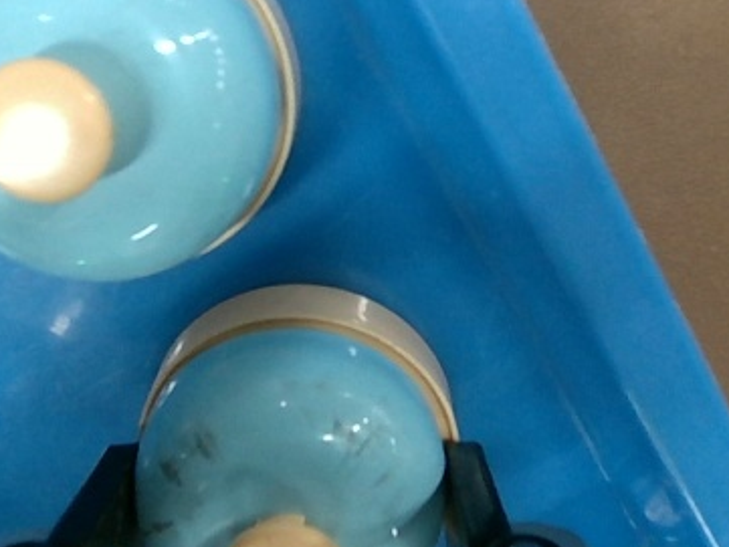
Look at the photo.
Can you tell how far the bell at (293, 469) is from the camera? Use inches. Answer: The bell at (293, 469) sits about 5.2 inches away.
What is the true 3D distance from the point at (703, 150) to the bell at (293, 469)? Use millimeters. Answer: Just about 97 millimeters.
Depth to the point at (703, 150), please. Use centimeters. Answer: Somewhere near 15.1 centimeters.
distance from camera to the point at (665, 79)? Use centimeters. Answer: That's 14.5 centimeters.
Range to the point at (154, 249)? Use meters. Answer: Maybe 0.123 meters.
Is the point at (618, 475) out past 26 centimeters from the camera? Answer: no
